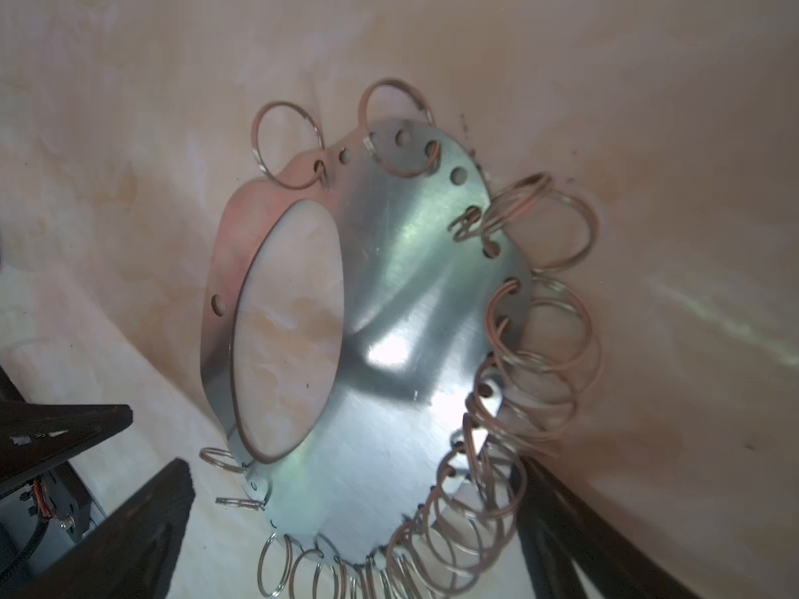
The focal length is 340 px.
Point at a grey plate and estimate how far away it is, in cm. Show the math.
Pixel: (340, 489)
Edges: (215, 245), (466, 395)
Size in pixels = √((466 - 215)² + (395 - 245)²) = 292 px
Physical size ≈ 11.0 cm
Distance from the camera = focal length × physical size / size in pixels = 340 × 11.0 / 292 = 12.8 cm
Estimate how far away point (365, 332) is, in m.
0.113
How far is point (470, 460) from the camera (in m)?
0.103
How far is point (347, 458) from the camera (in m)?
0.130
